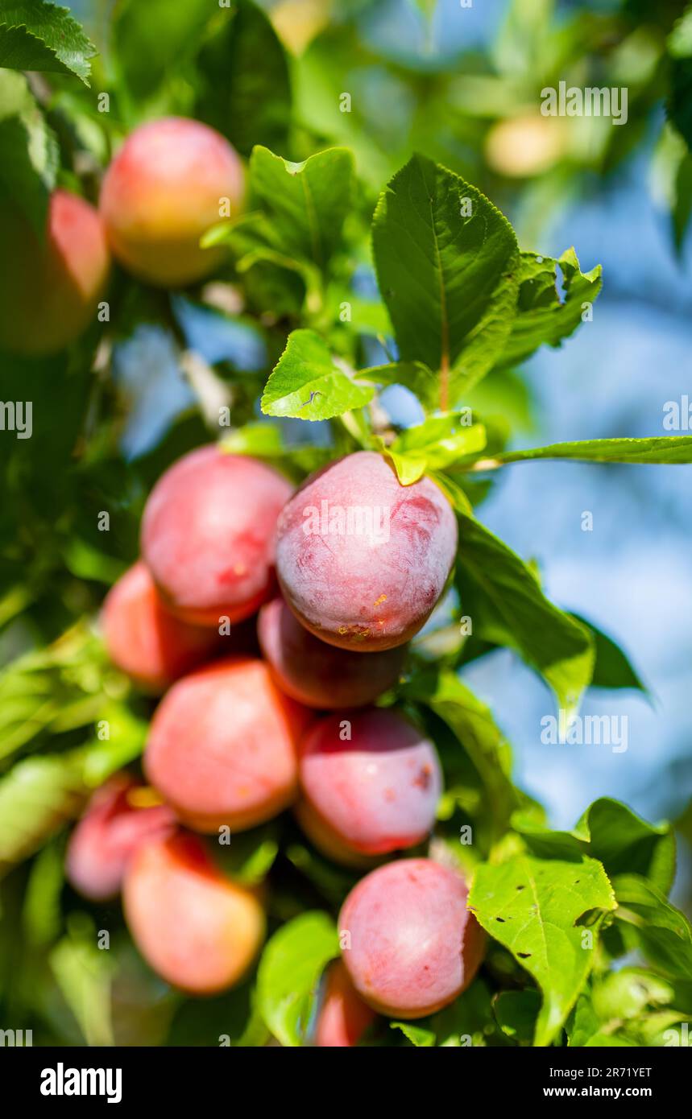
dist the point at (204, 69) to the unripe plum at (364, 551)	7.1 inches.
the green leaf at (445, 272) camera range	13.0 inches.
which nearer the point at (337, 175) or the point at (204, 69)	The point at (337, 175).
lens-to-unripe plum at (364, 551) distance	12.2 inches.
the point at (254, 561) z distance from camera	14.0 inches.
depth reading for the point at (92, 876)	16.3 inches.
